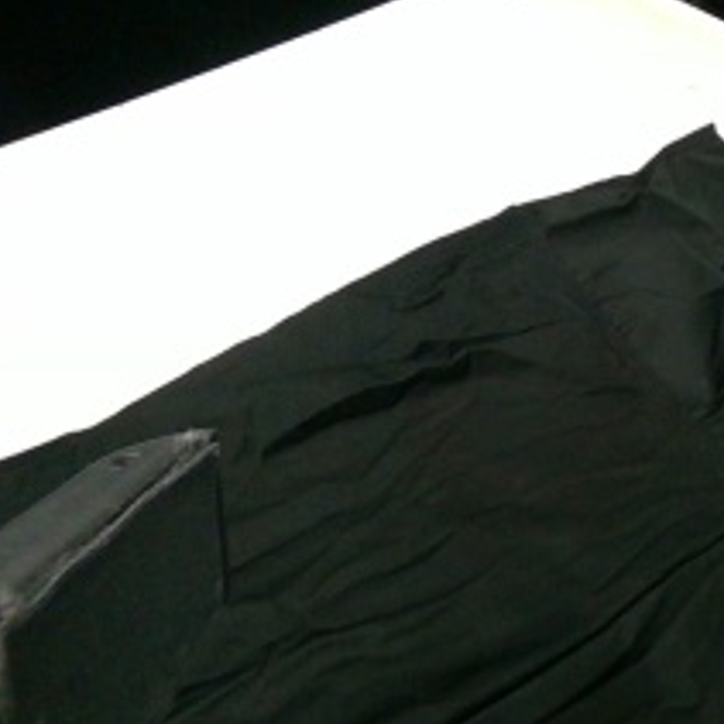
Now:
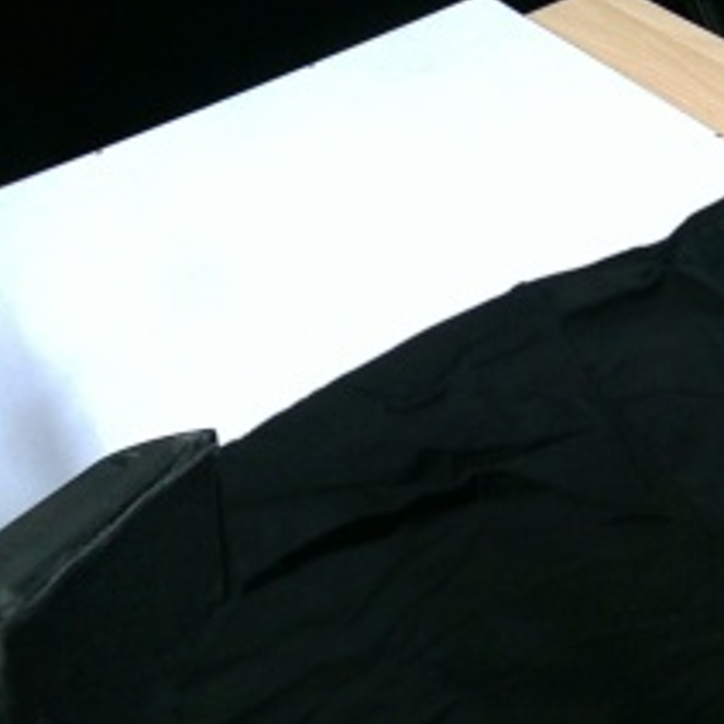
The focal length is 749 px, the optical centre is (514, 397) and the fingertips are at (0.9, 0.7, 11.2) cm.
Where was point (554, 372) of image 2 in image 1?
[540, 274]
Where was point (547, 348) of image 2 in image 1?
[533, 256]
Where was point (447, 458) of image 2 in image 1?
[445, 344]
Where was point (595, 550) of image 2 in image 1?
[574, 415]
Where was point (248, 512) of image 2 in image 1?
[269, 391]
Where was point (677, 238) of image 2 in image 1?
[651, 166]
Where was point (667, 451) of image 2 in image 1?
[639, 337]
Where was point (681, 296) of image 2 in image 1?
[654, 214]
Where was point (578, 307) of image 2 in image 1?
[561, 221]
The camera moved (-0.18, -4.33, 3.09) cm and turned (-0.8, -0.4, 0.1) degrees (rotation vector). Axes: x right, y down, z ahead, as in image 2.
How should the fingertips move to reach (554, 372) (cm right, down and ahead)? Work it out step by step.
Match in image 1: (540, 274)
Lens distortion: small
Without the rotation = (540, 274) rotated by (0.8, 0.4, -0.1) degrees = (545, 263)
Shift in y = 263 - 372 = -109 px
Pixels from centre = 263 - 397 = -134 px
Depth = (focal length * move down - pixels from centre * move ahead) / shift = (749 * (-4.33) - (-134) * 3.09) / (-109) = (-3243.17 - (-414.06)) / (-109) = -2829.11 / (-109) = 26.0 cm
Right of the camera = (x - centre x) * depth / focal length = (554 - 514) * 26.0 / 749 = 1.4 cm
Down from the camera = (y - centre y) * depth / focal length = (372 - 397) * 26.0 / 749 = -0.9 cm
Offset = (right, down, depth) - fingertips = (1.4, -0.9, 26.0) - (0.9, 0.7, 11.2) = (0.5, -1.6, 14.8) cm
Between the fingers? no
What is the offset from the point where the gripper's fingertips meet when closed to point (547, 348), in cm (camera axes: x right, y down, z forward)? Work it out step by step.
Match in image 1: (533, 256)
Lens distortion: small
Without the rotation = (533, 256) rotated by (0.8, 0.4, -0.1) degrees = (538, 245)
Shift in y = 245 - 348 = -103 px
Pixels from centre = 245 - 397 = -152 px
Depth = (focal length * move down - pixels from centre * move ahead) / shift = (749 * (-4.33) - (-152) * 3.09) / (-103) = (-3243.17 - (-469.68)) / (-103) = -2773.49 / (-103) = 26.9 cm
Right of the camera = (x - centre x) * depth / focal length = (547 - 514) * 26.9 / 749 = 1.2 cm
Down from the camera = (y - centre y) * depth / focal length = (348 - 397) * 26.9 / 749 = -1.8 cm
Offset = (right, down, depth) - fingertips = (1.2, -1.8, 26.9) - (0.9, 0.7, 11.2) = (0.3, -2.5, 15.7) cm
Between the fingers? no
